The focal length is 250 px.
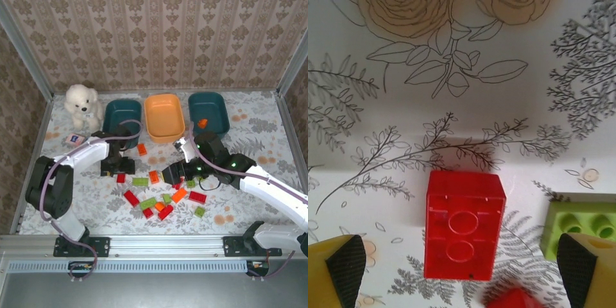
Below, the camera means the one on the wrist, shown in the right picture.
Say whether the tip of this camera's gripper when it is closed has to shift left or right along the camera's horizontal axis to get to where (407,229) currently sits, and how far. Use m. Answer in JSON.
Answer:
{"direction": "left", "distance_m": 0.029}

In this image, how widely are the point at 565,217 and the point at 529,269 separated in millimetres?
47

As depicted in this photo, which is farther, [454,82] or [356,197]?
[356,197]

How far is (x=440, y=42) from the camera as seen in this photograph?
9.7 centimetres

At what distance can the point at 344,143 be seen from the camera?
0.369ft

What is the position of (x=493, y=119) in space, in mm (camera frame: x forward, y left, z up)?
(111, -14, 15)

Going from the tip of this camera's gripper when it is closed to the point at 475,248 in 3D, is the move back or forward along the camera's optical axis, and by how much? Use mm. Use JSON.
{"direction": "forward", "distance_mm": 18}

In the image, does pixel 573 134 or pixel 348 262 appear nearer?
pixel 348 262

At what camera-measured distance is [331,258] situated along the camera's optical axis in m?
0.071

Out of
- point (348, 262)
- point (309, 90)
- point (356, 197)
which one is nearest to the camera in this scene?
point (348, 262)

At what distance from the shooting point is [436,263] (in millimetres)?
113

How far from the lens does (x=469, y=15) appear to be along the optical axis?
0.309 ft

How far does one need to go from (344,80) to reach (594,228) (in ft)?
0.434

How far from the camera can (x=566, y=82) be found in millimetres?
106

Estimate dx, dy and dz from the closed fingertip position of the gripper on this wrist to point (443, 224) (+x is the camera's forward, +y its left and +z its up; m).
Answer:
(0.012, 0.008, 0.005)

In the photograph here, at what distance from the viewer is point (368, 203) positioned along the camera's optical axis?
126 mm

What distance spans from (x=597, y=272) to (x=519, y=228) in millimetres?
66

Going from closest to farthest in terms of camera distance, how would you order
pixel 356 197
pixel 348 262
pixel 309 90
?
pixel 348 262, pixel 309 90, pixel 356 197

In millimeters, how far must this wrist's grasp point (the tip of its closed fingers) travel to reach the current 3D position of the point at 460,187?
24

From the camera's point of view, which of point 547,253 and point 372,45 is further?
point 547,253

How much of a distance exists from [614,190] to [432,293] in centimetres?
12.0

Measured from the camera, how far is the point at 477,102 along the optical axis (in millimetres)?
108

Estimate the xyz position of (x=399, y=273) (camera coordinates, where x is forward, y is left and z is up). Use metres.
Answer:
(0.146, 0.037, -0.071)

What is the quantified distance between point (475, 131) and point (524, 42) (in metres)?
0.041

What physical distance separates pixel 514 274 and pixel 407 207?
0.253 feet

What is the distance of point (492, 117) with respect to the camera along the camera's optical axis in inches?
4.34

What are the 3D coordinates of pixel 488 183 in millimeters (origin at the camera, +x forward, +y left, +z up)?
(109, -12, -13)
